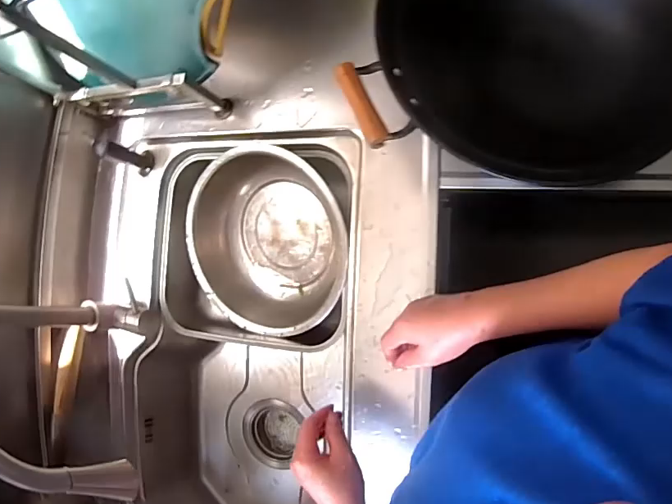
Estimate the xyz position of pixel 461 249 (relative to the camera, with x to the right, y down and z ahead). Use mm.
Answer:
(172, -3, 679)

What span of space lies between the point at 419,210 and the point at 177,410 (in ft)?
1.890

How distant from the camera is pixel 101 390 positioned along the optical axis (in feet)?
2.458

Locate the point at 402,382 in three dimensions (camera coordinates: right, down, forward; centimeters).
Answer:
(8.0, 16.7, 62.2)

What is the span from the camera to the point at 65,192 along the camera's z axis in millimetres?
721

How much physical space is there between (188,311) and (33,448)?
35.8 cm

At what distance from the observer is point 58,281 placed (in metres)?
0.721

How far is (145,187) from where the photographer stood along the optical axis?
2.575 feet

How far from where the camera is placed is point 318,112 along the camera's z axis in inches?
26.49

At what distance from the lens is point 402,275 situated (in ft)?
2.070

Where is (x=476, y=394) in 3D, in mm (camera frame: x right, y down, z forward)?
(97, 104, 341)

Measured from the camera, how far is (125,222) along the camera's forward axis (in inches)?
31.06

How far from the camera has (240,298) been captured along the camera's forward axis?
2.562 feet

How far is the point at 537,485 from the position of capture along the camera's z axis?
0.739 ft
